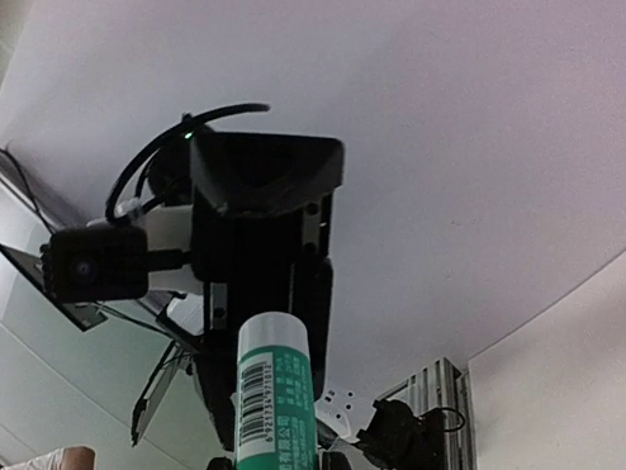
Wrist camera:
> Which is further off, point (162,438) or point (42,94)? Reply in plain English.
Point (162,438) is more distant.
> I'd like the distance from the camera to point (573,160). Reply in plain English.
About 533 millimetres from the camera.
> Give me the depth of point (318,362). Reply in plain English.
About 220 millimetres from the camera.
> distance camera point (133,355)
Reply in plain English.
Somewhere near 1407 millimetres.
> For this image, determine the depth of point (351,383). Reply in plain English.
It's 802 millimetres away.
